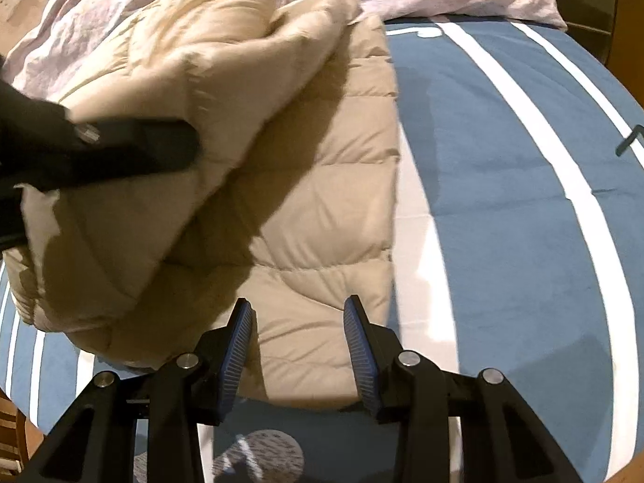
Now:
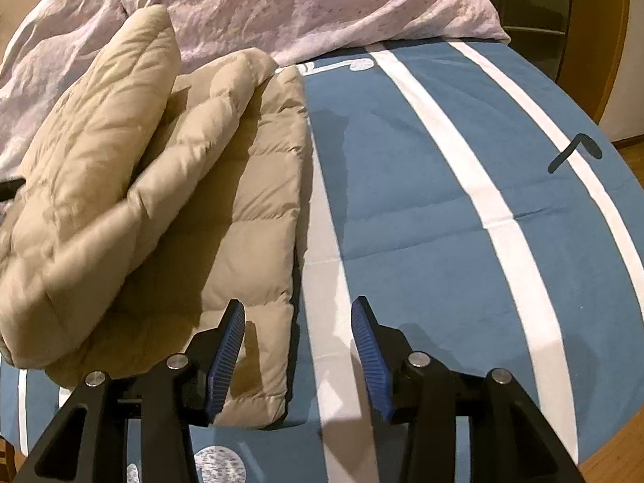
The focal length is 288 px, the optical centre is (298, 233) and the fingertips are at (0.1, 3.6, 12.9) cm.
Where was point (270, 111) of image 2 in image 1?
[356, 56]
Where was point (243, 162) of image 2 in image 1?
[332, 102]
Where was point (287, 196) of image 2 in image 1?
[389, 142]
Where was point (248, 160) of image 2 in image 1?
[340, 100]
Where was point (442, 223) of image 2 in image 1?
[529, 189]
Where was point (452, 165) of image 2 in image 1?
[533, 135]
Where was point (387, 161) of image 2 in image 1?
[469, 124]
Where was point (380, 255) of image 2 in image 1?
[472, 215]
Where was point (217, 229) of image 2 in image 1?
[305, 171]
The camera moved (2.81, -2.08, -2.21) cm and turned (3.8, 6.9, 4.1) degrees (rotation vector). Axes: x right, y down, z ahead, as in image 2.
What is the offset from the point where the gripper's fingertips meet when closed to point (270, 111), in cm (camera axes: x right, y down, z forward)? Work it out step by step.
In image 1: (356, 56)
Lens distortion: too large to triangulate
Estimated depth ≈ 17.9 cm
Right of the camera ≈ -1.9 cm
Down from the camera ≈ -8.1 cm
Offset = (right, down, depth) − fingertips = (-1.9, -8.1, 17.9) − (0.1, 3.6, 12.9) = (-2.0, -11.7, 5.0) cm
Would the fingertips close on that exact spot? no
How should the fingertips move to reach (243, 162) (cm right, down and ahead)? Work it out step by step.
In image 1: (332, 102)
Lens distortion: too large to triangulate
Estimated depth ≈ 16.8 cm
Right of the camera = (x − centre x) × depth ÷ focal length = (243 − 298) × 16.8 ÷ 288 = -3.2 cm
Down from the camera = (y − centre y) × depth ÷ focal length = (162 − 233) × 16.8 ÷ 288 = -4.1 cm
Offset = (right, down, depth) − fingertips = (-3.2, -4.1, 16.8) − (0.1, 3.6, 12.9) = (-3.3, -7.7, 3.9) cm
Would the fingertips close on that exact spot? no
